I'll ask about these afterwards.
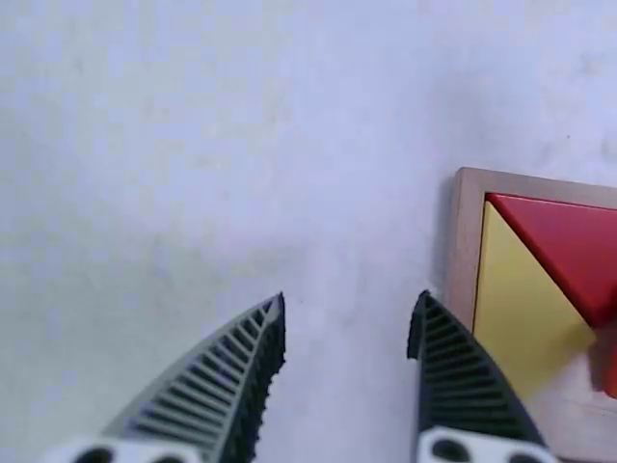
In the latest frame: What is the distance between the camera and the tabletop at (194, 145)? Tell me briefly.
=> Estimated at 169 mm.
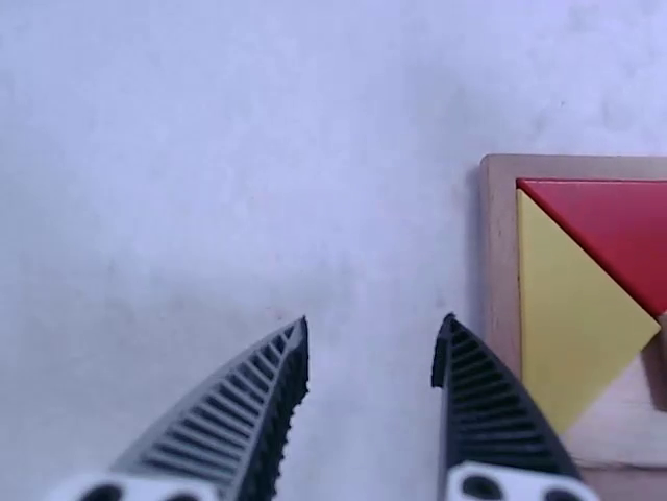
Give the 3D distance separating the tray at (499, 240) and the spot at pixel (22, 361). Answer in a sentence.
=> It comes to 161 mm.
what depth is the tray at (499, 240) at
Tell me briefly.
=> About 157 mm from the camera.
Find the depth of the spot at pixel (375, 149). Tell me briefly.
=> Roughly 167 mm.
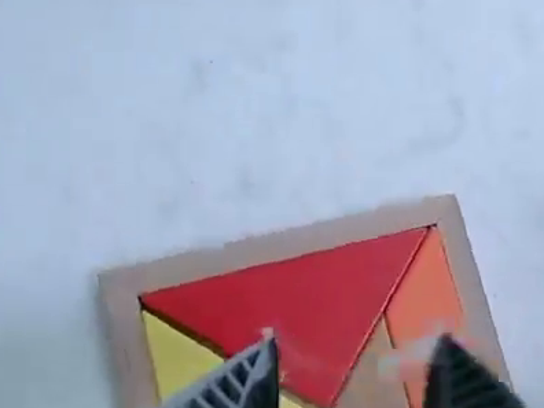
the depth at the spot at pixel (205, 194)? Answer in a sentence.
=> I'd say 196 mm.
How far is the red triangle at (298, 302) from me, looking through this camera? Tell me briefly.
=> Approximately 186 mm.
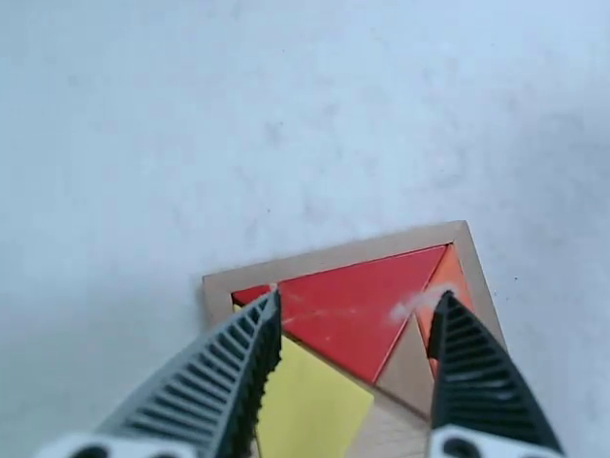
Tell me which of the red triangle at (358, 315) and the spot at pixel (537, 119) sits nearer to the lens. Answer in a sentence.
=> The red triangle at (358, 315) is nearer.
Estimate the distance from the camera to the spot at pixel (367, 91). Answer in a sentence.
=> It's roughly 200 mm from the lens.
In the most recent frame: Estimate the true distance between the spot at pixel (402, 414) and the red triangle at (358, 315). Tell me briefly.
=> approx 41 mm
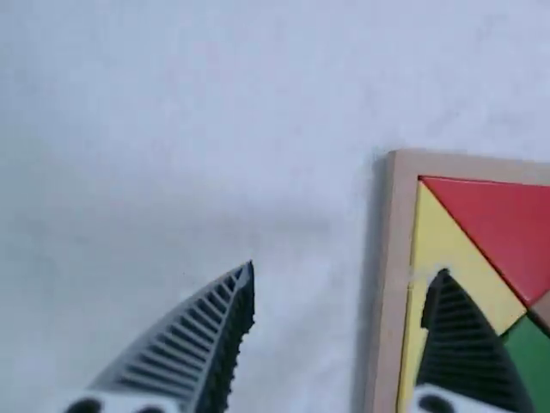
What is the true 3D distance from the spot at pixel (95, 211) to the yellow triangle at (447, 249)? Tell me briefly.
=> Approximately 131 mm.
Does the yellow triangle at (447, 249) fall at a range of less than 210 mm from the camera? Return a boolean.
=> True
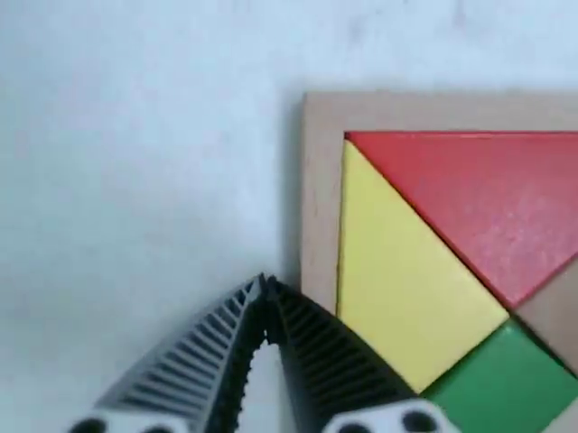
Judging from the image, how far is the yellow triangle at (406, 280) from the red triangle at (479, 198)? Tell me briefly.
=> roughly 32 mm
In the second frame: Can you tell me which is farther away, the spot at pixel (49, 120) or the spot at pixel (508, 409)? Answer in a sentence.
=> The spot at pixel (49, 120) sits farther back.
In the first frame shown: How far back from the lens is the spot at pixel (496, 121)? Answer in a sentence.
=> Its depth is about 177 mm.
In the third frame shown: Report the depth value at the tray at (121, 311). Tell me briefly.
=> Maybe 181 mm.
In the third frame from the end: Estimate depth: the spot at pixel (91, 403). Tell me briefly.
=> 164 mm or so.
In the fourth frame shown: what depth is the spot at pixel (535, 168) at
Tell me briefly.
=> Roughly 203 mm.
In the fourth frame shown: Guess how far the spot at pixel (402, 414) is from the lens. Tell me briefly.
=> 173 mm from the camera.
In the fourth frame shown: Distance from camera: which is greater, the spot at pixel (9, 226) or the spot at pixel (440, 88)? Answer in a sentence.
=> The spot at pixel (440, 88) is further away.
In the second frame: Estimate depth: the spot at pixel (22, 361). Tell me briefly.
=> About 155 mm from the camera.
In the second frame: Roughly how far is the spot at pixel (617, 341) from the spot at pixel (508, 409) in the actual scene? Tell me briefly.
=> Somewhere around 81 mm.
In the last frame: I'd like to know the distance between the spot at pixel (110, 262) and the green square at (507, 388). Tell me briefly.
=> Close to 132 mm.
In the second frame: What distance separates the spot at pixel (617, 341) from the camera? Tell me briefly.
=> Looks like 154 mm.
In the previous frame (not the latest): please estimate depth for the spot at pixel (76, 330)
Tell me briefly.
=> Roughly 144 mm from the viewpoint.
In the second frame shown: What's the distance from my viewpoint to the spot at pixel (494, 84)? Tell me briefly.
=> Roughly 171 mm.
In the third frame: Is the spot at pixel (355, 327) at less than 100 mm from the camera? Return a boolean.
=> False
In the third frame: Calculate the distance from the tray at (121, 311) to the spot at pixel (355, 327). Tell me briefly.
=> approx 69 mm
